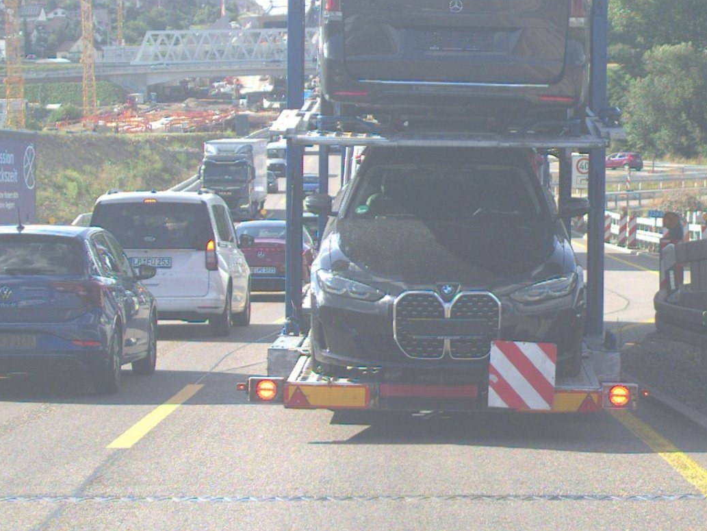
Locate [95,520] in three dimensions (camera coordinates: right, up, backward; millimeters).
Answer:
(-1259, -1235, -11493)

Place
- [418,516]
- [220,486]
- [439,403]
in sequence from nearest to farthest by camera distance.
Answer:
[418,516] < [220,486] < [439,403]

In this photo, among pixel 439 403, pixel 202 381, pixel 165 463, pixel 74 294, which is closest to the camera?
pixel 165 463

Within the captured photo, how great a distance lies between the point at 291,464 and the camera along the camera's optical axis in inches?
557

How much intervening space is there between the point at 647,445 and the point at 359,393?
6.36 ft

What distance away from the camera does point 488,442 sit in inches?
598

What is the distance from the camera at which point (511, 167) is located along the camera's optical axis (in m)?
16.7

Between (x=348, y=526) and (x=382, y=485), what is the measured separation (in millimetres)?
1764

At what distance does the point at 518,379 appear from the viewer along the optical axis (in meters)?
14.8

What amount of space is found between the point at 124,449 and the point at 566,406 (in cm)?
283

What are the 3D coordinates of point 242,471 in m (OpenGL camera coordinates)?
(-0.65, -1.20, -13.76)

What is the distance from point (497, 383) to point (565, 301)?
147cm

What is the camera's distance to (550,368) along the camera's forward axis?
14726mm

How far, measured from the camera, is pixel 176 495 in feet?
41.2

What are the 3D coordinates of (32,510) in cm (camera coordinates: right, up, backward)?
(-159, -120, -1168)

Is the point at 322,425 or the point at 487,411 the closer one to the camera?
the point at 487,411

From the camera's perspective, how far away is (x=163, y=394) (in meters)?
19.8

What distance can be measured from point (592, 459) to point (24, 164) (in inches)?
2227

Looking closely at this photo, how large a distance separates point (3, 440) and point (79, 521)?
4238 mm

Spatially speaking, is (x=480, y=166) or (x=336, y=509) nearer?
(x=336, y=509)

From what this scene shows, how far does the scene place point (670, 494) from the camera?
12587 millimetres

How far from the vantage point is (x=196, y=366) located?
77.6 feet

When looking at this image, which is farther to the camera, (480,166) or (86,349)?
(86,349)
